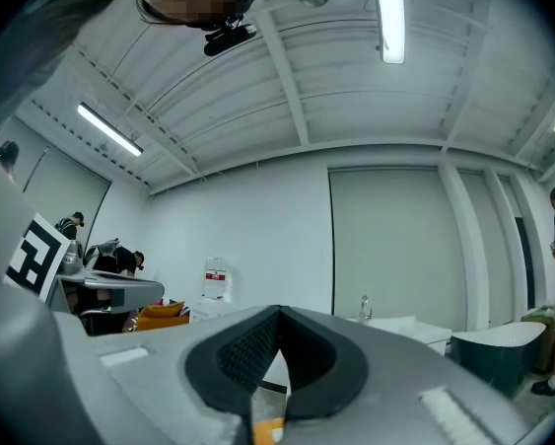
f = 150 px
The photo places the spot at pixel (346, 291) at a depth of 1.23 m.
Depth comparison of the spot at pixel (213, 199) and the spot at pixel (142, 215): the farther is the spot at pixel (142, 215).
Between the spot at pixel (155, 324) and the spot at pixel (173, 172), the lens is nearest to the spot at pixel (155, 324).
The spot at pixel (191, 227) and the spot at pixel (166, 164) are 1.44 m apart.
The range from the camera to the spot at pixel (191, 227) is 2.10 m.
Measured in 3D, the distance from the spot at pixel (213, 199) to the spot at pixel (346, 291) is 2.10 m.
